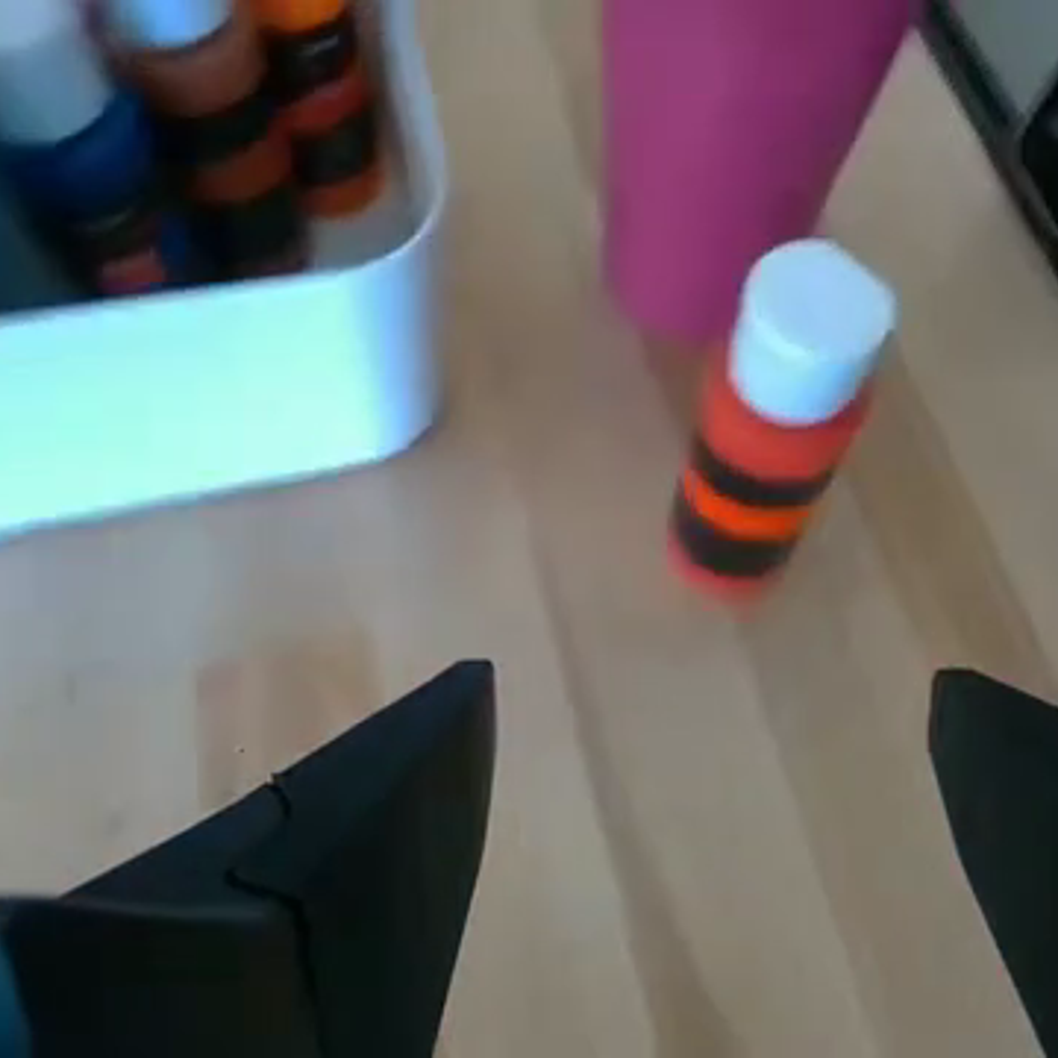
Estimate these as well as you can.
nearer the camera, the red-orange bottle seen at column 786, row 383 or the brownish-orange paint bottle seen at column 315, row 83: The red-orange bottle.
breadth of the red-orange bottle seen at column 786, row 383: 30 mm.
